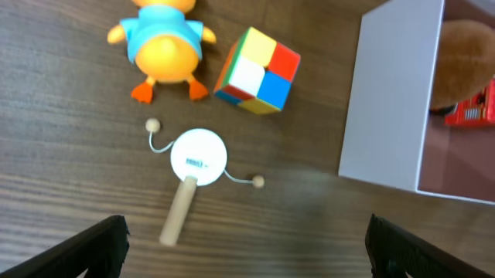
Q: Which side edge of the frame is the plush closest to: right or left?
A: right
Q: Of the gripper's right or left sides in the wrist camera view, which one has the red toy truck?
A: right
Q: With only rightward moves allowed in the camera's view, which of the red toy truck or the colour cube at pixel (261, 64) should be moved to close the gap between them?
A: the colour cube
Q: If the image is turned a quarter turn clockwise, does the colour cube at pixel (261, 64) end up lower or higher than the plush?
A: higher
